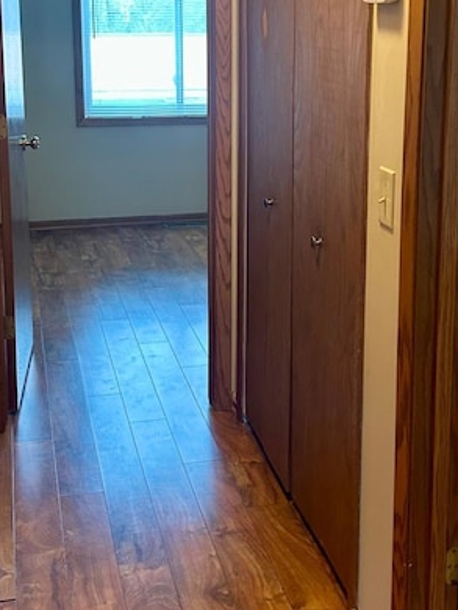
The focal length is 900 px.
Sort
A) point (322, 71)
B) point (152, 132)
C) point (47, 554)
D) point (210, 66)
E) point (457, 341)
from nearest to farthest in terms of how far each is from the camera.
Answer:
point (457, 341)
point (322, 71)
point (47, 554)
point (210, 66)
point (152, 132)

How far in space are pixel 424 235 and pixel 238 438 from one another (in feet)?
5.69

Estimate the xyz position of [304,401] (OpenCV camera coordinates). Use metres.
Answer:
(0.23, 0.28, 2.74)

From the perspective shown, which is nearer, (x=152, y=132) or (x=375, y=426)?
(x=375, y=426)

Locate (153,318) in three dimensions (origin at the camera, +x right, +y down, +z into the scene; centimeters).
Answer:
(-38, 6, 461)

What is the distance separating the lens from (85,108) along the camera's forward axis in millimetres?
6181

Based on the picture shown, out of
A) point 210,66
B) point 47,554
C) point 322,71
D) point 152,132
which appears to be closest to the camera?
point 322,71

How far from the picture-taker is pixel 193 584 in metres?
2.61

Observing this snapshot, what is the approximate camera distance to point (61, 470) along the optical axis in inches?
126

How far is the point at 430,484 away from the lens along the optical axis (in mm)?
2015

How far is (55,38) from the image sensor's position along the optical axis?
19.7 ft

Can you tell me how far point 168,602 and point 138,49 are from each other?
4.51 metres

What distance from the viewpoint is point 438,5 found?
1.70 meters

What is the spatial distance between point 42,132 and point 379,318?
4.55 meters

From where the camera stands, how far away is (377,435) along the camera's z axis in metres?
2.18

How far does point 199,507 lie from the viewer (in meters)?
2.97

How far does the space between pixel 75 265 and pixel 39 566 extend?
307cm

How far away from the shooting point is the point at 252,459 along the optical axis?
10.7 feet

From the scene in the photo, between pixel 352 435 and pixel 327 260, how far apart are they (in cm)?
46

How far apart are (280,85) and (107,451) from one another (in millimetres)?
1462

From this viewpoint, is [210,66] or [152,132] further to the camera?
[152,132]

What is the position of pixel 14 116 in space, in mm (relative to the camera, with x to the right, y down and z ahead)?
(-869, -765, 3601)

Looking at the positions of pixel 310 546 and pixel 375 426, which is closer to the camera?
pixel 375 426
